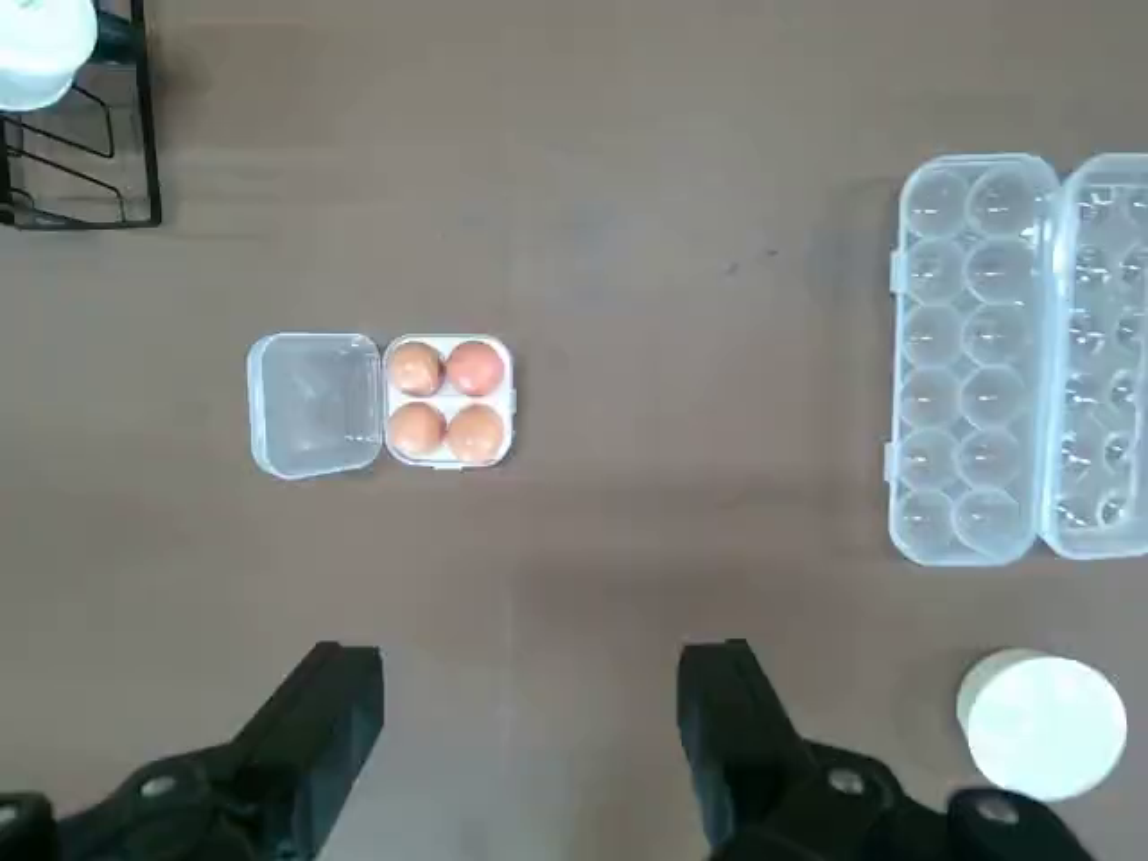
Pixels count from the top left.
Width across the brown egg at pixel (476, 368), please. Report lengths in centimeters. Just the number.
4.2
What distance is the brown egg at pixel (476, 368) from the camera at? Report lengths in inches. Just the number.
20.6
